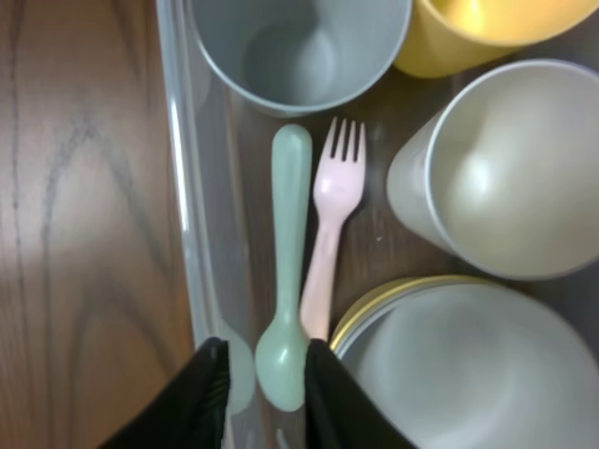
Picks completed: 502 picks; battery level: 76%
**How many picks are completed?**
502 picks

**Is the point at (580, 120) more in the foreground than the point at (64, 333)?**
Yep.

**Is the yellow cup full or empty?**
It looks empty

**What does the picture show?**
A gripper is over a clear bin holding a green spoon, a pink fork and several cups and bowls on a wooden surface.

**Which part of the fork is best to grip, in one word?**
Handle

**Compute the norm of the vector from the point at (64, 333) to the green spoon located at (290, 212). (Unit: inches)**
6.0

